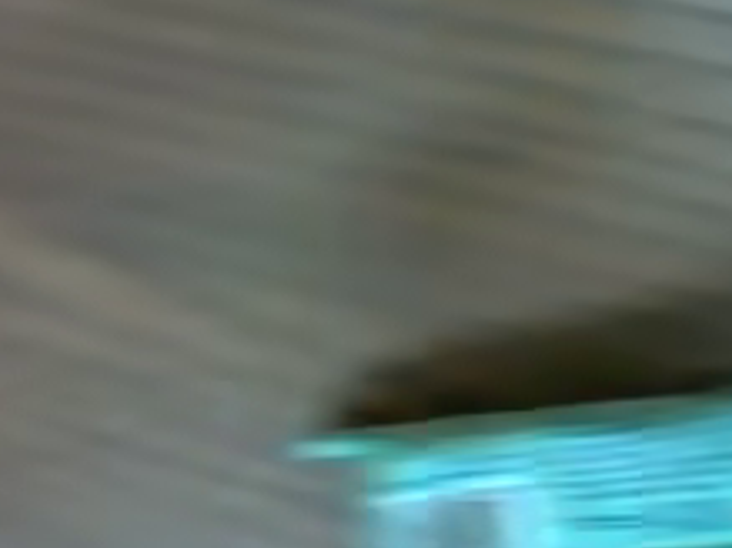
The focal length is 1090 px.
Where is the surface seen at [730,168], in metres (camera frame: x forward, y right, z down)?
(0.190, 0.066, -0.020)

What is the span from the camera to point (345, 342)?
0.211m

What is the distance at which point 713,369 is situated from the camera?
20.0 cm

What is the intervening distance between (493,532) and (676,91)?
85 millimetres

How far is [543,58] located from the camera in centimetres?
19.2

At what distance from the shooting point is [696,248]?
0.639ft

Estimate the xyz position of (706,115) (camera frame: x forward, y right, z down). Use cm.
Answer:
(18.9, 6.1, -2.9)

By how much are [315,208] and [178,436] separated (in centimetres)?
5.3

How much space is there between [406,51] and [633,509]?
90mm

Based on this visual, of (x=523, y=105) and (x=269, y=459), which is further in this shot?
(x=269, y=459)

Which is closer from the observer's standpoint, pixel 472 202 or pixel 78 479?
pixel 472 202

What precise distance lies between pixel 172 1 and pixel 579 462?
4.17 inches

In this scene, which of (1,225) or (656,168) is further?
(1,225)

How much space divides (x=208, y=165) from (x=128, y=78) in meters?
0.020

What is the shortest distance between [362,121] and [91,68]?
0.047m

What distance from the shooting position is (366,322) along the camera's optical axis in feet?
0.688

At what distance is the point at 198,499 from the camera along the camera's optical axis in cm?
22.4

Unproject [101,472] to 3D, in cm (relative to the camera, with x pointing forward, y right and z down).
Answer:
(22.6, -4.9, 3.9)

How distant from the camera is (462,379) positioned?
0.209 m

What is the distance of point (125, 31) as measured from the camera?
0.205 metres

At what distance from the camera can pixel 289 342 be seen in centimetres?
21.3
